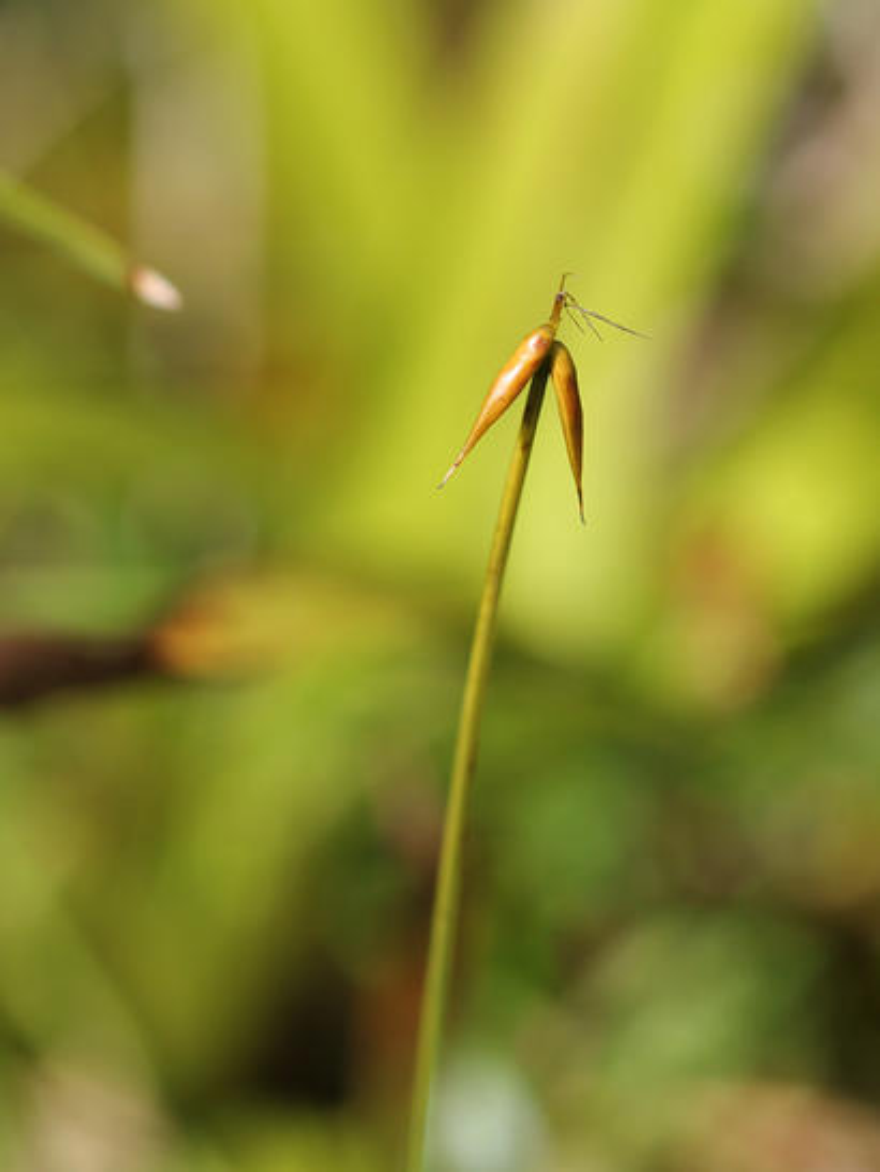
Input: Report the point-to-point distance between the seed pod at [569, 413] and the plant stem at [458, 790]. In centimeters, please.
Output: 1.5cm
